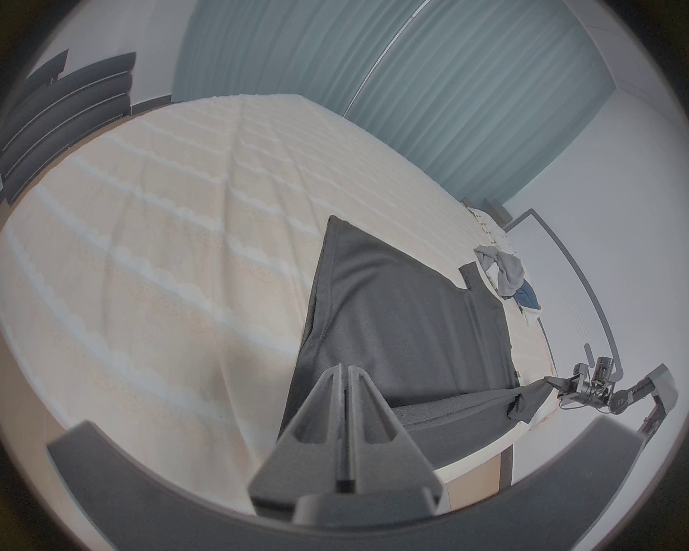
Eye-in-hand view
**Question:** If I'm looking through this camera, how far away is the point at x=259, y=197 in centimetres? No need to be exact.
**Answer:** 23 centimeters or so.

**Question:** Estimate the camera's range to the point at x=361, y=241. Give it in centimetres. No need to be exact.
**Answer:** The depth is 27 centimeters.

**Question:** Depth of the point at x=264, y=223 from the viewer in centimetres? No need to be exact.
**Answer:** That's 21 centimeters.

